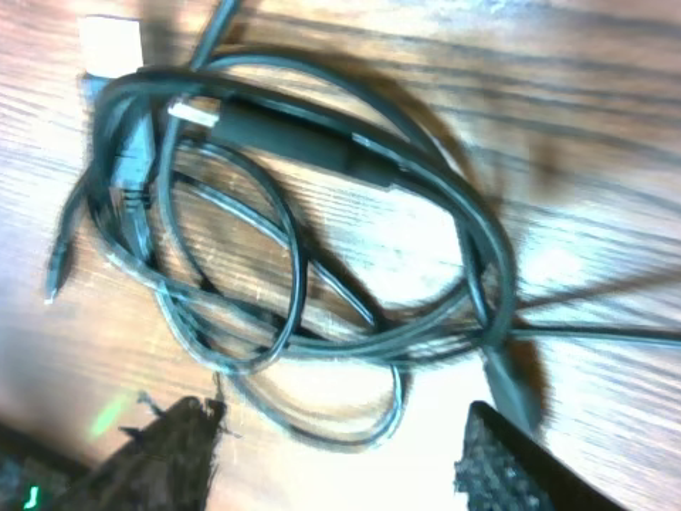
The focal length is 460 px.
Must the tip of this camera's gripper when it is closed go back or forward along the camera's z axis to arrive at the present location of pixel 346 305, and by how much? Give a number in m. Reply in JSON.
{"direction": "forward", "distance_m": 0.058}

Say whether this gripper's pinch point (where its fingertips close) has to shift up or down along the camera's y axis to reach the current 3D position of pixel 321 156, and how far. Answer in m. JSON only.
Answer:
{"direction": "up", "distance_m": 0.058}

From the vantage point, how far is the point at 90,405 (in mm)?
299

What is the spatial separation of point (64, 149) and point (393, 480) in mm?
188

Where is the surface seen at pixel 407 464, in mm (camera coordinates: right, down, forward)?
(28, 87, 192)

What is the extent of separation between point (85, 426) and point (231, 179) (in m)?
0.276

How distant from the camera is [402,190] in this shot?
0.119m

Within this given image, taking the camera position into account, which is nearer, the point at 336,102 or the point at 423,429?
the point at 336,102

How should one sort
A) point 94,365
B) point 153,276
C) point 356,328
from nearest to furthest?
point 356,328, point 153,276, point 94,365

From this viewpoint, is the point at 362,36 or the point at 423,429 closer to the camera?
the point at 362,36

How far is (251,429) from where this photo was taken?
0.751 feet

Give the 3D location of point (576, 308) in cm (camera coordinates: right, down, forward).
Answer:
(6.2, 1.4, 11.9)

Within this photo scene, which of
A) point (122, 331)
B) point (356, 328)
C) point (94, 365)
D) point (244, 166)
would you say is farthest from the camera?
point (94, 365)

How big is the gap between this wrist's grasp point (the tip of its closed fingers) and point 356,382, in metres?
0.080

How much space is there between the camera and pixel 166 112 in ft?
0.424

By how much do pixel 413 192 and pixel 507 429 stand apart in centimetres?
5.9

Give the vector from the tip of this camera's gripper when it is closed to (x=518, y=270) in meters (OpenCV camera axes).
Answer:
(0.046, -0.030, 0.025)

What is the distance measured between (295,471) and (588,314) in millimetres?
175

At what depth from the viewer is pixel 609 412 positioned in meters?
0.135

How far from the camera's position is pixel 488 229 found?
0.111 meters

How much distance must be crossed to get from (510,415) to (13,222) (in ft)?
0.717

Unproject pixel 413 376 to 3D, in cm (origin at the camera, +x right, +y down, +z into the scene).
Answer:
(2.5, 4.2, 15.9)

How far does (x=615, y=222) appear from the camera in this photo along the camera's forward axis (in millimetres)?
103

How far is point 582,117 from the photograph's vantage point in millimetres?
94

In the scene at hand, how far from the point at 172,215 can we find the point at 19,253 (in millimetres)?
118

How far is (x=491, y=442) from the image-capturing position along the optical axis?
79mm

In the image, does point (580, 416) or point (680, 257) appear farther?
point (580, 416)
